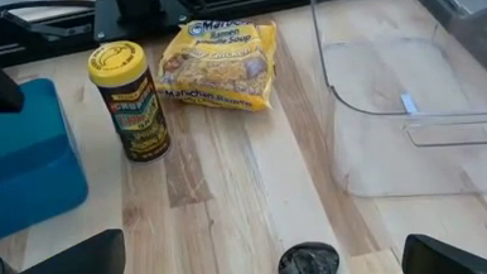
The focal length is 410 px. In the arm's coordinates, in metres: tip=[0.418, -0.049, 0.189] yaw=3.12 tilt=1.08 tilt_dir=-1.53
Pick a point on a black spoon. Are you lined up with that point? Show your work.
Black spoon: pixel (310, 260)
Where the gripper would land if it went straight down: below the picture
Error right in the picture: about 0.033 m
Error up in the picture: about 0.105 m
Picture right, in the arm's axes = (cos(yaw), sin(yaw)) = (cos(3.12), sin(3.12)) = (-1.000, 0.022)
Picture up, in the arm's axes = (-sin(yaw), cos(yaw)) = (-0.022, -1.000)
Move = error right * picture right + error up * picture up = 0.033 * (-1.000, 0.022) + 0.105 * (-0.022, -1.000) = (-0.035, -0.104) m
New position = tip + move = (0.418, -0.049) + (-0.035, -0.104) = (0.383, -0.153) m
Distance to move = sqrt((-0.035)^2 + (-0.104)^2) = 0.110 m
Lined up (within 0.02 m)? 0.110 >= 0.02, so no
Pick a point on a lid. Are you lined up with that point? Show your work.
Lid: pixel (117, 62)
Where the gripper would land if it went straight down: below the picture
Error right in the picture: about -0.112 m
Error up in the picture: about 0.237 m
Picture right, in the arm's axes = (cos(yaw), sin(yaw)) = (cos(3.12), sin(3.12)) = (-1.000, 0.022)
Picture up, in the arm's axes = (-sin(yaw), cos(yaw)) = (-0.022, -1.000)
Move = error right * picture right + error up * picture up = -0.112 * (-1.000, 0.022) + 0.237 * (-0.022, -1.000) = (0.107, -0.239) m
New position = tip + move = (0.418, -0.049) + (0.107, -0.239) = (0.525, -0.288) m
Distance to move = sqrt(0.107^2 + (-0.239)^2) = 0.262 m
Lined up (within 0.02 m)? 0.262 >= 0.02, so no
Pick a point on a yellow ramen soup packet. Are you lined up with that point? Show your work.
Yellow ramen soup packet: pixel (216, 68)
Where the gripper would land if it went straight down: below the picture
Error right in the picture: about -0.041 m
Error up in the picture: about 0.308 m
Picture right, in the arm's axes = (cos(yaw), sin(yaw)) = (cos(3.12), sin(3.12)) = (-1.000, 0.022)
Picture up, in the arm's axes = (-sin(yaw), cos(yaw)) = (-0.022, -1.000)
Move = error right * picture right + error up * picture up = -0.041 * (-1.000, 0.022) + 0.308 * (-0.022, -1.000) = (0.034, -0.309) m
New position = tip + move = (0.418, -0.049) + (0.034, -0.309) = (0.452, -0.358) m
Distance to move = sqrt(0.034^2 + (-0.309)^2) = 0.311 m
Lined up (within 0.02 m)? 0.311 >= 0.02, so no
